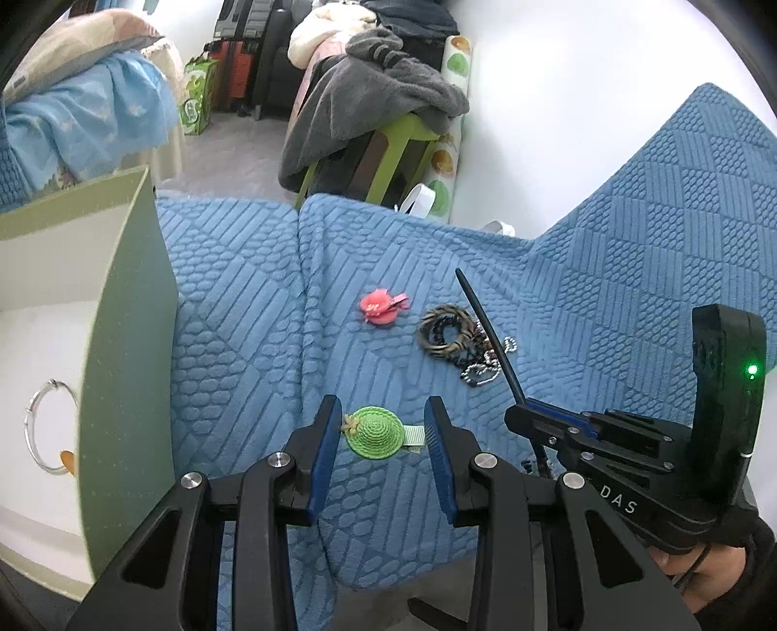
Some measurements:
With view-space z negative in front of the camera, would the pink hair clip located at (381, 305) or the green hat-shaped hair clip located at (376, 431) have a z of greater magnitude? Answer the green hat-shaped hair clip located at (376, 431) or the pink hair clip located at (381, 305). the pink hair clip
If a radar at the camera scanned the scene, which of the green hat-shaped hair clip located at (376, 431) or the pink hair clip located at (381, 305) would give the longer echo delay? the pink hair clip
